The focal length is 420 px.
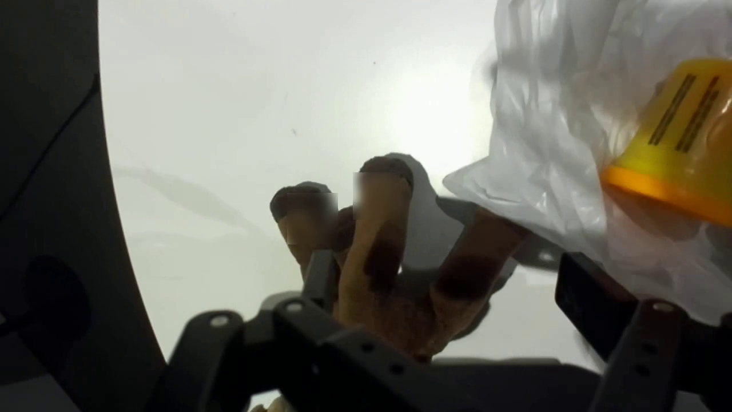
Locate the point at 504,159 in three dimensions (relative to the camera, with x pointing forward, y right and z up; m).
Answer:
(0.170, 0.055, 0.020)

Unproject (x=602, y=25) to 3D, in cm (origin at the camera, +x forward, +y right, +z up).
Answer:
(15.0, 8.4, 6.5)

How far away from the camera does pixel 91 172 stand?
1.323m

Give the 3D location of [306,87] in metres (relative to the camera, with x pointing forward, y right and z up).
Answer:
(0.254, -0.037, 0.073)

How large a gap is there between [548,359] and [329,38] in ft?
0.727

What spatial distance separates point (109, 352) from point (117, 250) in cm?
43.2

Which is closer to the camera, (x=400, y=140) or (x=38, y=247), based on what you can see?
(x=400, y=140)

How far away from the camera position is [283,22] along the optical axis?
249mm

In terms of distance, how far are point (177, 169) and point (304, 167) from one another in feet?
0.348

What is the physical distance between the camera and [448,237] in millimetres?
243

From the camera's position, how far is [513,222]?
195 millimetres

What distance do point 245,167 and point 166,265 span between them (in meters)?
0.118

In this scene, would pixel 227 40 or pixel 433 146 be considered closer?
pixel 433 146

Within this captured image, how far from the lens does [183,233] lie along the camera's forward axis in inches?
12.61

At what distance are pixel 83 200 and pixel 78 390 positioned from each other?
2.720 feet

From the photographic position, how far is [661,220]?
16.6 centimetres

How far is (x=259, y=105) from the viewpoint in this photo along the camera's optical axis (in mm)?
269

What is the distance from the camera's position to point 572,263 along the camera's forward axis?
148mm

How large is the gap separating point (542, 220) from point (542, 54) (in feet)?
0.207

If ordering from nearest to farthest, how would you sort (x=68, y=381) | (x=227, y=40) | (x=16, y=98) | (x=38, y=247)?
(x=227, y=40), (x=16, y=98), (x=38, y=247), (x=68, y=381)

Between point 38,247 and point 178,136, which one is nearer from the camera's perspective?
point 178,136

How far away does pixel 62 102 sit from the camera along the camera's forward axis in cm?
130.4

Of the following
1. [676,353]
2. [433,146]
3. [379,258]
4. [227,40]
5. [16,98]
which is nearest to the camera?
[676,353]
